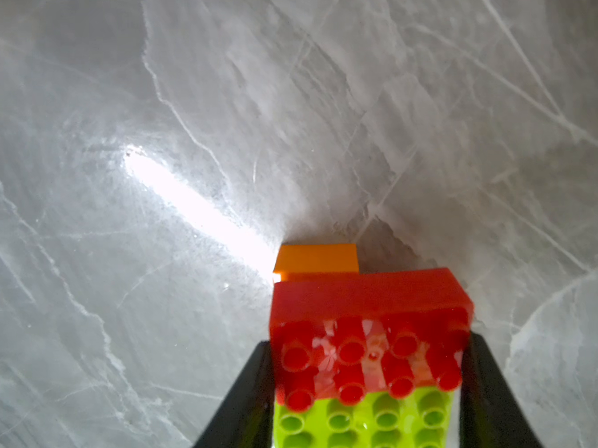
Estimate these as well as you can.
### Figure out the three-component gripper-frame offset to the red brick at (367, 298).
7 mm right, 16 mm up and 9 mm forward

### How deep is the orange brick at (317, 257) relative to the fingertips, in the gripper's pointing direction?
1. 120 mm
2. 62 mm
3. 32 mm
3

### What direction, left or right, puts the gripper in line with the orange brick at (317, 257)?
1. left
2. right
1

### Please tell me if, in the camera image, the end effector must shift up or down to be aimed at the orange brick at (317, 257).
1. up
2. down
1

